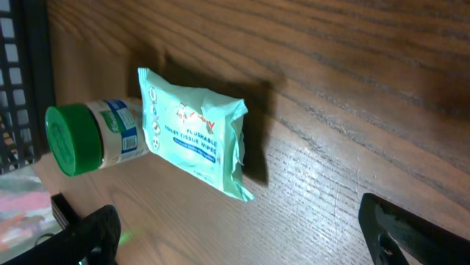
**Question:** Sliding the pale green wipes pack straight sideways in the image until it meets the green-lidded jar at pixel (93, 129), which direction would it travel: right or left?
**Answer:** left

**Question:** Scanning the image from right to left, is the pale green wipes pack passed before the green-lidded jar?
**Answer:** yes

